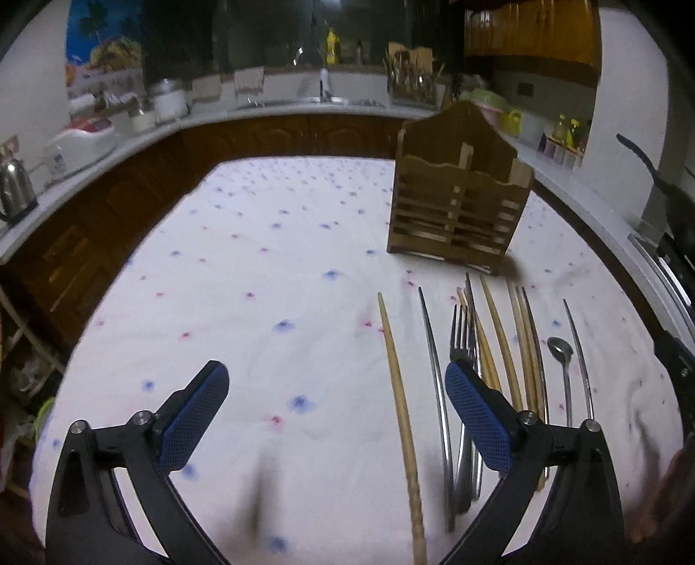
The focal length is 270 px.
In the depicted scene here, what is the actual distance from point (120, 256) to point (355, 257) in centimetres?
103.4

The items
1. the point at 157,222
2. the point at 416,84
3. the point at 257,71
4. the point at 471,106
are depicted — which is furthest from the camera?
the point at 257,71

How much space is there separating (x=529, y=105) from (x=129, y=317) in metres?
1.913

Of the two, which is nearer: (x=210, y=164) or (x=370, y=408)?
(x=370, y=408)

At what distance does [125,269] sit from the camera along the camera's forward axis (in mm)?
271

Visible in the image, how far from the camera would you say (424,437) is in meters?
0.156

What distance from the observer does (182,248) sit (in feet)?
0.997

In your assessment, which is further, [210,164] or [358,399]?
[210,164]

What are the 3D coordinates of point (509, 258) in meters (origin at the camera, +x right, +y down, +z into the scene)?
(0.237, -0.036, 0.306)

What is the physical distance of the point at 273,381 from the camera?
0.187 m

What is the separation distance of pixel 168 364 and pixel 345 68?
5.917ft

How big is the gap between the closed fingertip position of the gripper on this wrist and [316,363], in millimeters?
76

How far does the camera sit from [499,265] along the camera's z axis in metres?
0.295

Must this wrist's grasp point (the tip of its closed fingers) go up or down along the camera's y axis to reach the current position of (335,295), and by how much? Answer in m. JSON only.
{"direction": "up", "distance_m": 0.025}

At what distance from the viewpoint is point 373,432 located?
6.34 inches

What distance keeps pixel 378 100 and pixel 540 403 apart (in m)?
1.781

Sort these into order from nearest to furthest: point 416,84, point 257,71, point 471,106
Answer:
point 471,106
point 416,84
point 257,71

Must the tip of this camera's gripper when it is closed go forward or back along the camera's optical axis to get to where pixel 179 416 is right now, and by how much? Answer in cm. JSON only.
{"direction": "back", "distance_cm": 6.3}

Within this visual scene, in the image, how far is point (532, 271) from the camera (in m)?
0.288

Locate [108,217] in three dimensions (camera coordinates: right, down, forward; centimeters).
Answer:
(-86.0, -25.9, 72.5)

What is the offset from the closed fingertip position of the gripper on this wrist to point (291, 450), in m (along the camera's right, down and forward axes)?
(-0.028, 0.072, 0.020)

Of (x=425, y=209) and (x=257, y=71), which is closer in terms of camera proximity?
(x=425, y=209)

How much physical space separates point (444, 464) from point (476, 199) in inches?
9.38

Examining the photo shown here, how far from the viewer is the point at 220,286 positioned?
258 mm

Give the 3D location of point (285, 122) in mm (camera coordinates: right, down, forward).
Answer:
(-235, -776, 1097)

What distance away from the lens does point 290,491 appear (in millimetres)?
129

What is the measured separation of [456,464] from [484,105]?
175.8cm
